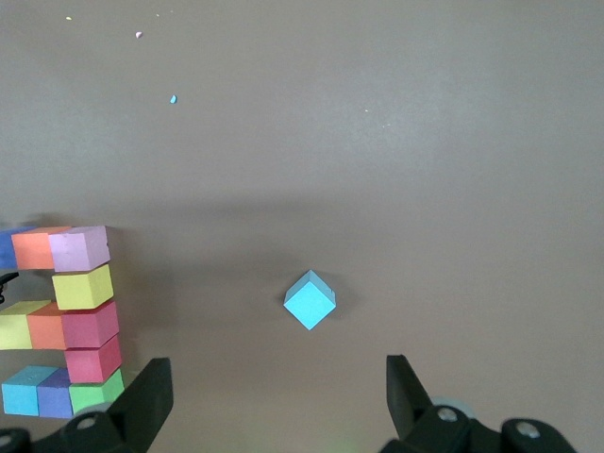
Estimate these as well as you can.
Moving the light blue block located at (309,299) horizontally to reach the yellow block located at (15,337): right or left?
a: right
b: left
b

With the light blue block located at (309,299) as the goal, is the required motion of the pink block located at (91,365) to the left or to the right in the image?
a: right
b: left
a

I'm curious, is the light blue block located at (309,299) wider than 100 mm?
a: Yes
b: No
b

